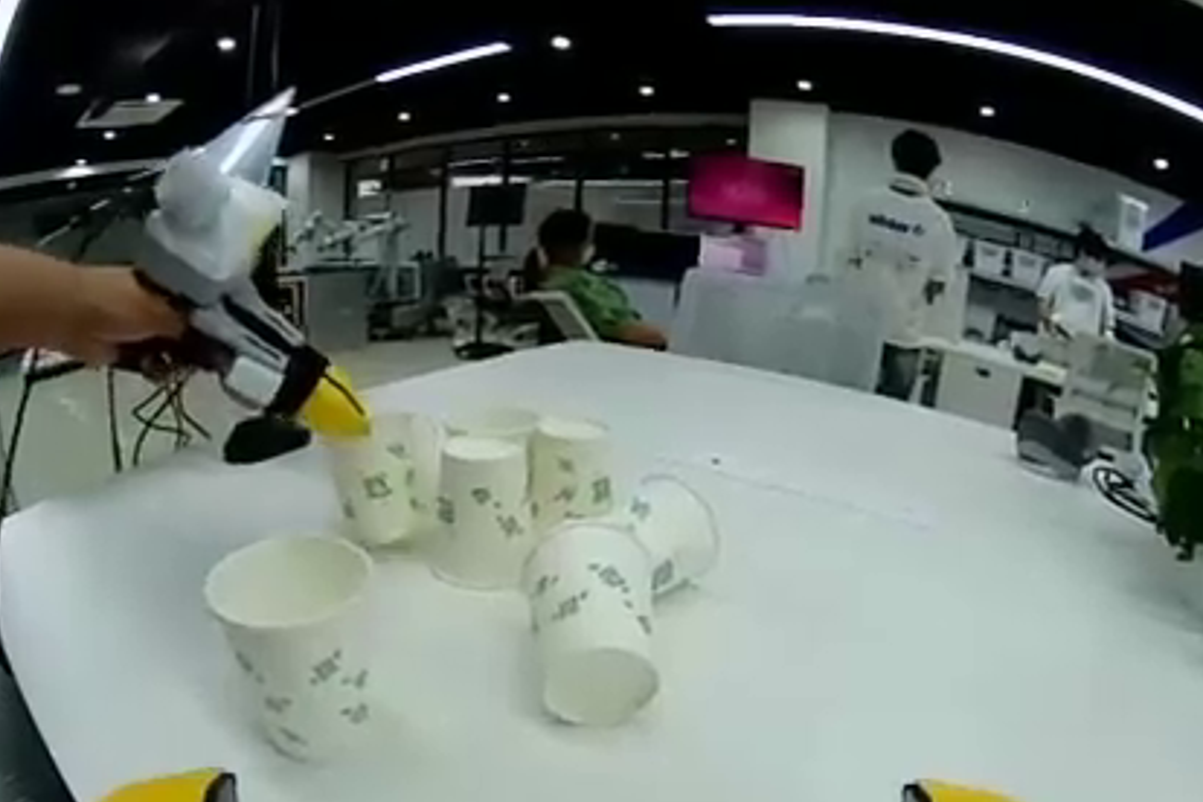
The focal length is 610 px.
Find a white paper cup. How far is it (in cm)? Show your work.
Pixel: (486, 527)
Edge pixels: (436, 507), (531, 518)
Size in the image = sqrt((531 - 436)**2 + (518 - 507)**2) = 96 px
Real size ~ 6.1 cm
Depth = focal length * real size / size in the image = 610 * 6.1 / 96 = 38.8 cm
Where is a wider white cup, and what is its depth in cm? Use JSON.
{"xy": [570, 448], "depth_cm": 40.9}
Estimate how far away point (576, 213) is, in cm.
213.0
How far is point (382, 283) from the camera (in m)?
5.06
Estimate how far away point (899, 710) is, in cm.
28.3
